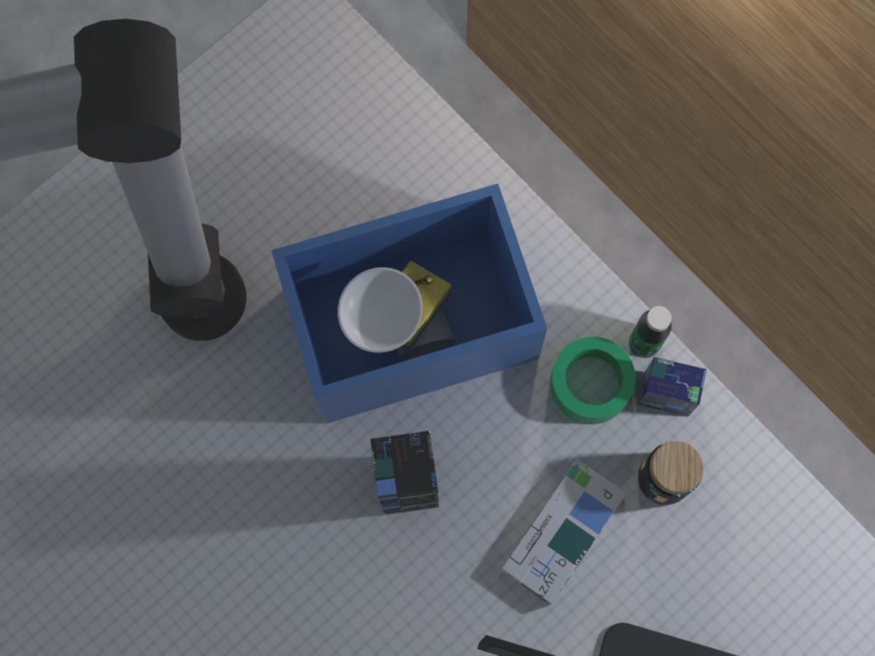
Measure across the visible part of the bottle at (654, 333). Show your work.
Real size ~ 4.3 cm
Endpoints: (636, 323), (665, 340)
Size in pixels = sqrt((665 - 636)**2 + (340 - 323)**2) = 34 px
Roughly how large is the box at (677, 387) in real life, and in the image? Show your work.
Real size ~ 7.6 cm
Endpoints: (643, 380), (701, 393)
Size in pixels = sqrt((701 - 643)**2 + (393 - 380)**2) = 59 px
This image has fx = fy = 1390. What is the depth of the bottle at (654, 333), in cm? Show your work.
Depth = focal length * real size / size in pixels = 1390 * 4.3 / 34 = 175.8 cm
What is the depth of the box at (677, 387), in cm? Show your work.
Depth = focal length * real size / size in pixels = 1390 * 7.6 / 59 = 179.1 cm
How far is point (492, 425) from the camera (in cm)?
186.2
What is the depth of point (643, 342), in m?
1.81
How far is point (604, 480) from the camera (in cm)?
181.4
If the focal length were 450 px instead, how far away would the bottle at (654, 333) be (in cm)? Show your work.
Depth = focal length * real size / size in pixels = 450 * 4.3 / 34 = 56.9 cm
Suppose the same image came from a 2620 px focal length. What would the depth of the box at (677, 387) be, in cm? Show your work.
Depth = focal length * real size / size in pixels = 2620 * 7.6 / 59 = 337.5 cm
